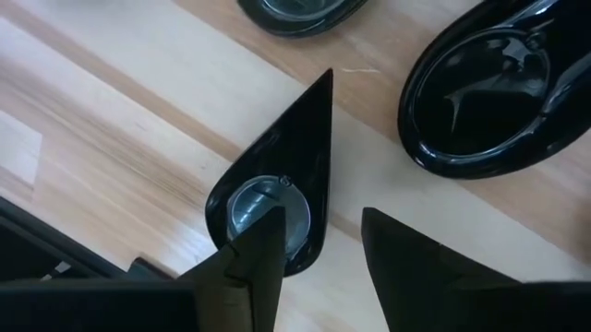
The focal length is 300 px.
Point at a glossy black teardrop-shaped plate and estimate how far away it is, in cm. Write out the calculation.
Position in the image: (278, 176)
Edge pixels: (229, 168), (328, 174)
Span in the image = √((328 − 229)² + (174 − 168)²) = 99 px
True span ≈ 4.0 cm
Depth = focal length × true span ÷ span in the image = 300 × 4.0 ÷ 99 = 12.1 cm
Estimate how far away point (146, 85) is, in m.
0.125
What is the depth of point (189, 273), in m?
0.062
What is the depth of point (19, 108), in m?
0.144
